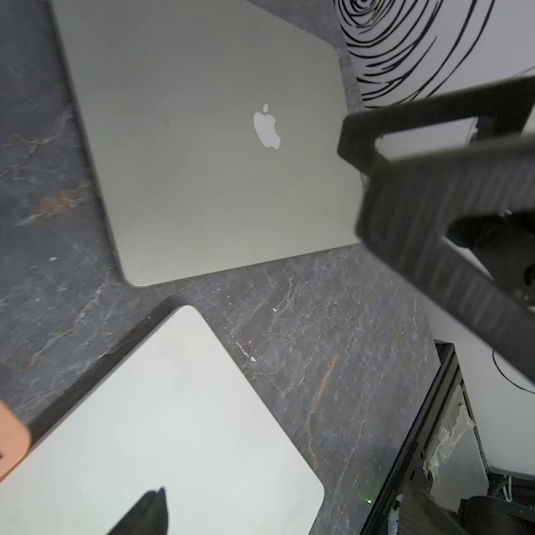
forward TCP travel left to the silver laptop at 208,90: 0.242 m
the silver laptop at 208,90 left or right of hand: left
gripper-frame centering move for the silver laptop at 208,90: left by 0.055 m, up by 0.110 m
